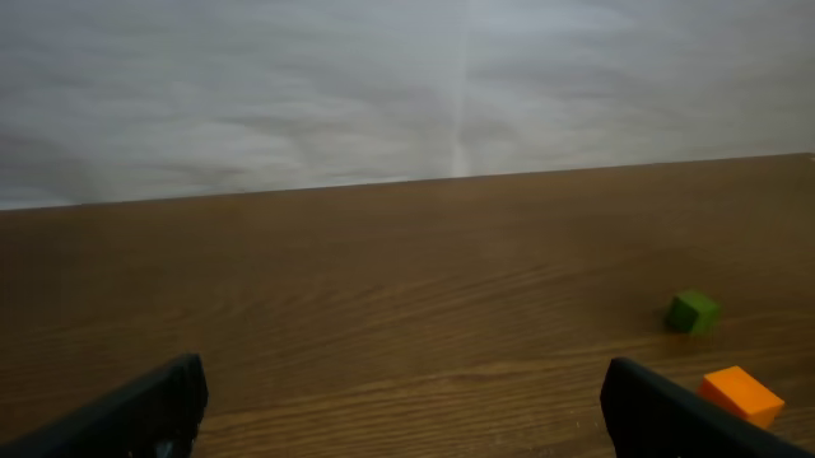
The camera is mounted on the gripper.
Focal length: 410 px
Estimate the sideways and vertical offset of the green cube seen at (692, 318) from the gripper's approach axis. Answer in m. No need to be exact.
0.25 m right, 0.16 m down
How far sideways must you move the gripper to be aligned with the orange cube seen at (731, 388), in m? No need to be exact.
0.18 m right
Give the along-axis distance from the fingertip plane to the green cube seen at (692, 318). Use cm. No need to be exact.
24 cm
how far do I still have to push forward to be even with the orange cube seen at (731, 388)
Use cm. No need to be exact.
10 cm
